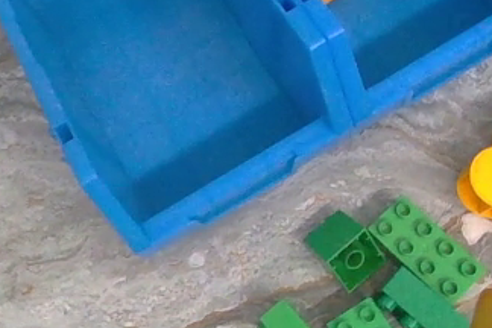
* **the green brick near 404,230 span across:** 0.031 m.
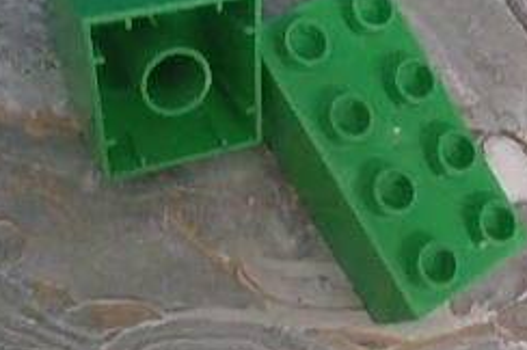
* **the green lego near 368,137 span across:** 0.035 m.
